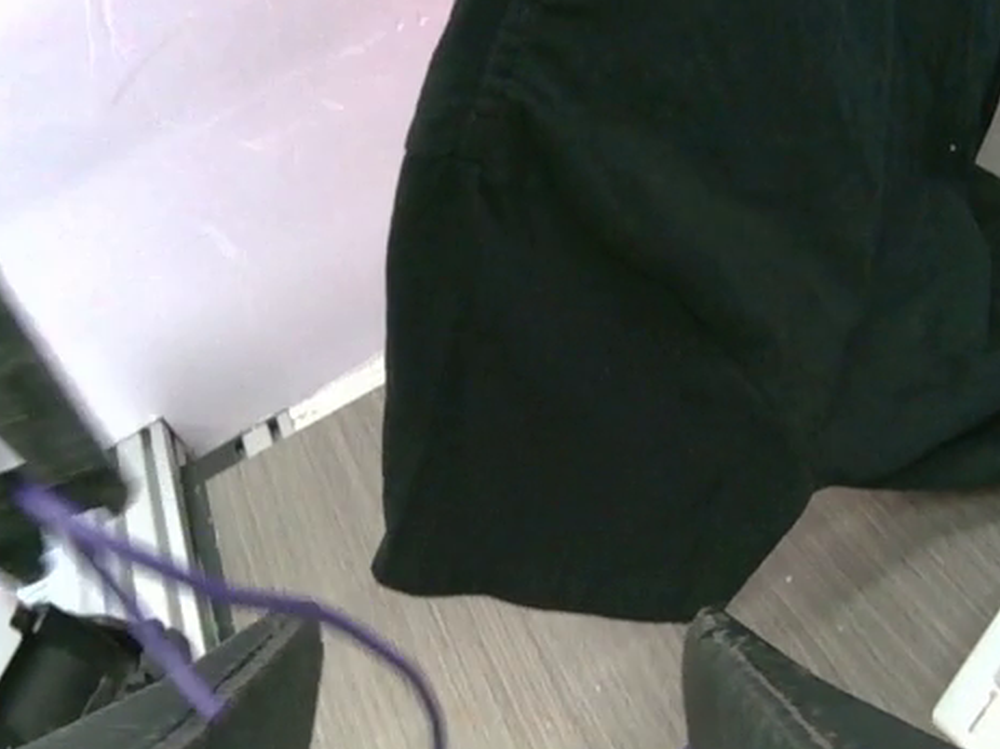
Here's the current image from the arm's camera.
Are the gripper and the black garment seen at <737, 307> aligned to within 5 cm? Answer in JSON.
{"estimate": false}
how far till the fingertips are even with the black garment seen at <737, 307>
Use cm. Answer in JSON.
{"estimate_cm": 17.1}
